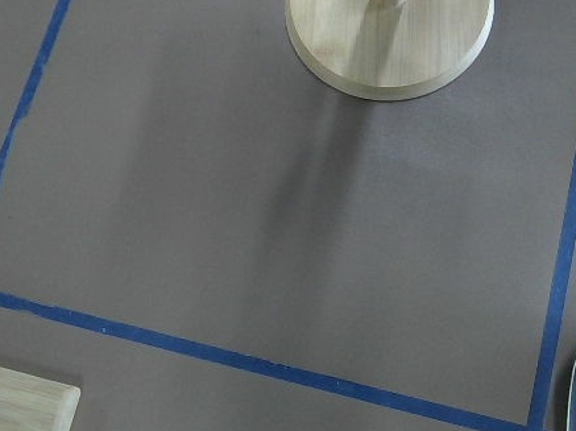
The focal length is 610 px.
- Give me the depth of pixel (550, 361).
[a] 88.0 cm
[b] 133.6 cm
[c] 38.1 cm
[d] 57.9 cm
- c
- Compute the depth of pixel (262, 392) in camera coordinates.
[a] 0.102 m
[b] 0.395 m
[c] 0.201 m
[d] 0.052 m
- b
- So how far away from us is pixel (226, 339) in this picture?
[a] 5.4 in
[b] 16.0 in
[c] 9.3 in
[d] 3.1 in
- b
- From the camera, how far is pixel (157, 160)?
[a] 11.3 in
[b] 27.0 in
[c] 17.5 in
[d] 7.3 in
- c
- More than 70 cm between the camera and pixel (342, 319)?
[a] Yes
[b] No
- b
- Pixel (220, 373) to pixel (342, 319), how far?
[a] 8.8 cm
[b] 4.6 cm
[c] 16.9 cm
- a
